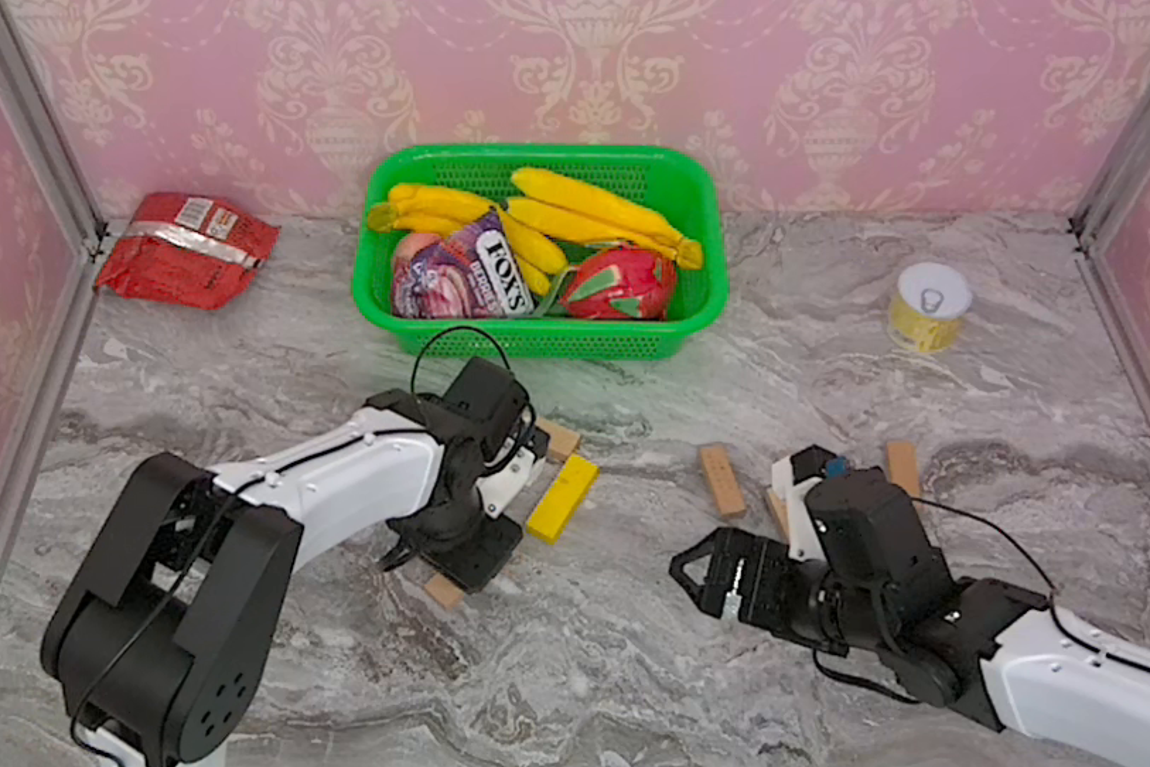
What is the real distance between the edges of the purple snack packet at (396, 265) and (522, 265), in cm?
13.0
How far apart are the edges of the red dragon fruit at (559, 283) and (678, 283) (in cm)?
12.2
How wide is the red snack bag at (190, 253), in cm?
15.9
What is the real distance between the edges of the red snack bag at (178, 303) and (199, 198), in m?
0.126
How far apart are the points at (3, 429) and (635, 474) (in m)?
0.662
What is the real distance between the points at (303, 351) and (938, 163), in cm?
74.2
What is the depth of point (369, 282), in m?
1.060
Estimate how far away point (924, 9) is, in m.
1.040
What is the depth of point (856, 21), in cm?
105.6
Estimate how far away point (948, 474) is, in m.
1.024
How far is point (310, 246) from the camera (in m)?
1.216
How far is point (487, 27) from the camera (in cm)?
105.4
